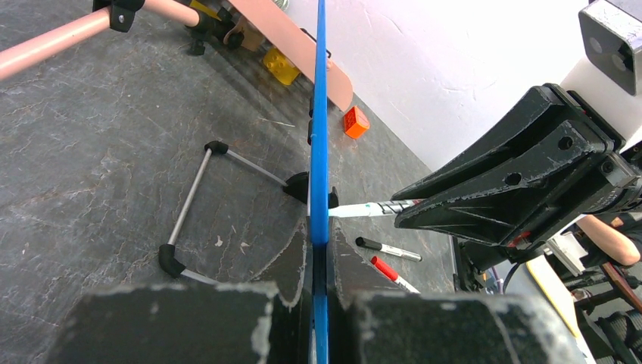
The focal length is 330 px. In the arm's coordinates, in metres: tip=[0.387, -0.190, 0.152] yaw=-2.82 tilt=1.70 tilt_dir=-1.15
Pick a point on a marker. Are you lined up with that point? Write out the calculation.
Marker: pixel (364, 243)
Spot straight below the gripper: (196, 336)
Error right in the image ≈ 0.176 m
Error up in the image ≈ 0.166 m
Image right, in the arm's axes = (cos(yaw), sin(yaw)) = (cos(-2.82), sin(-2.82)) = (-0.949, -0.316)
Image up, in the arm's axes = (-sin(yaw), cos(yaw)) = (0.316, -0.949)
Move = error right × image right + error up × image up = 0.176 × (-0.949, -0.316) + 0.166 × (0.316, -0.949) = (-0.115, -0.213) m
Goal = tip + move = (0.387, -0.190) + (-0.115, -0.213) = (0.272, -0.403) m
Length of the move = √((-0.115)² + (-0.213)²) = 0.242 m
Lined up (within 0.02 m)? 0.242 ≥ 0.02, so no
